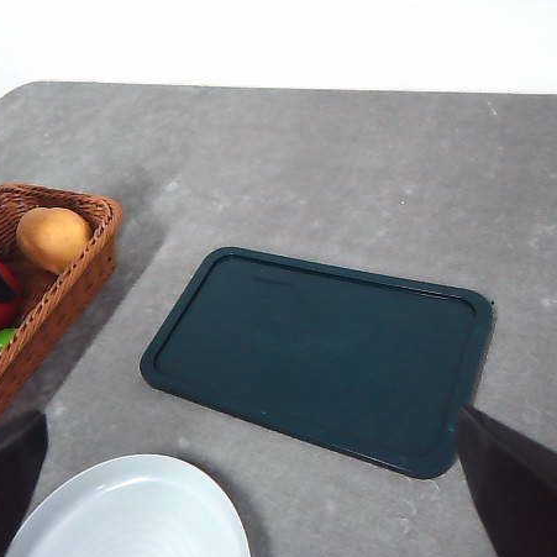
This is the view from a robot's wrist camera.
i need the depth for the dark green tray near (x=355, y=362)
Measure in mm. 445mm.
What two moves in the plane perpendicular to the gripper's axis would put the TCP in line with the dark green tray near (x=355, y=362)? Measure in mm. 83mm to the right, 142mm down.
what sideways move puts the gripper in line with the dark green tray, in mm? 83mm to the right.
